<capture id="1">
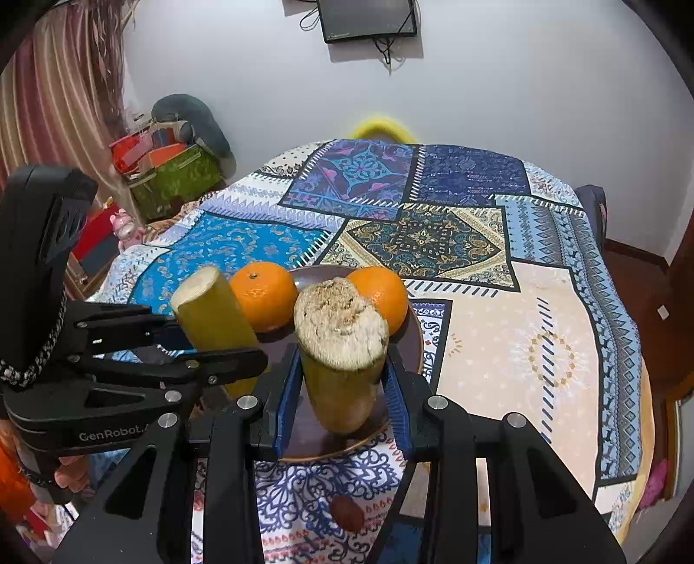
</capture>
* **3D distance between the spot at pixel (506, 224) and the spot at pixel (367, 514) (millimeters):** 387
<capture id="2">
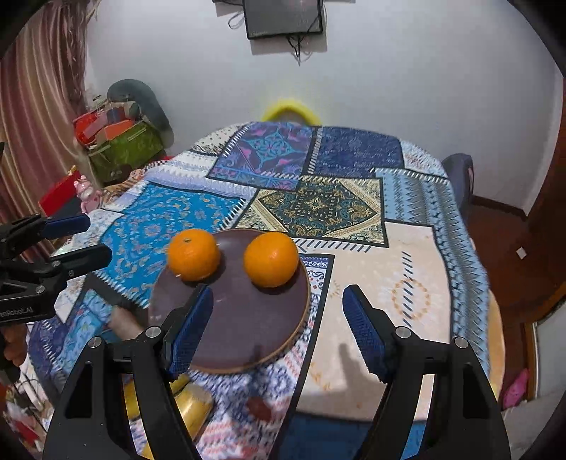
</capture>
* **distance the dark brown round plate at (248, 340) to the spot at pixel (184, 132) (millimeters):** 1585
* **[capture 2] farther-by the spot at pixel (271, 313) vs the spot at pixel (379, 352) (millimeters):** 163
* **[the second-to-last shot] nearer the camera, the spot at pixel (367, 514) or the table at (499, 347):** spot at pixel (367, 514)
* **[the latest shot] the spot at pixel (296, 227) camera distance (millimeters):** 339
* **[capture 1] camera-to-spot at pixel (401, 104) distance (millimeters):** 978
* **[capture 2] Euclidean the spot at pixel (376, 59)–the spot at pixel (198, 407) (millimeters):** 1381
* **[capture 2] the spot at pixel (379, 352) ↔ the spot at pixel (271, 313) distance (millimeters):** 173
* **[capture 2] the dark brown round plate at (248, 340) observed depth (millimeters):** 209
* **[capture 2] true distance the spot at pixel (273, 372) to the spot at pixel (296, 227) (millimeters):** 215
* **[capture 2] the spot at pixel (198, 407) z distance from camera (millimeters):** 142
